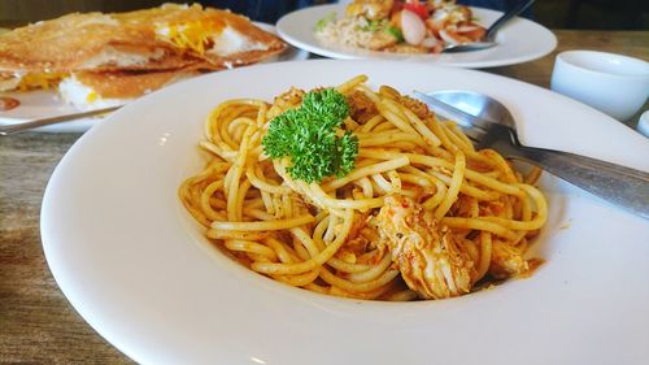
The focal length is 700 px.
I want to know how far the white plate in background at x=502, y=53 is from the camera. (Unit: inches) ~21.2 in
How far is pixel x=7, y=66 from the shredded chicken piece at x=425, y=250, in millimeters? ~325 mm
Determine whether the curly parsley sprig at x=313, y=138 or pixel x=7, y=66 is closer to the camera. the curly parsley sprig at x=313, y=138
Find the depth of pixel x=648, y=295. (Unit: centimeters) ~26.2 cm
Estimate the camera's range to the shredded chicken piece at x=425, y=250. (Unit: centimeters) ~29.9 cm
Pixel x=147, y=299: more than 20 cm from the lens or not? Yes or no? yes
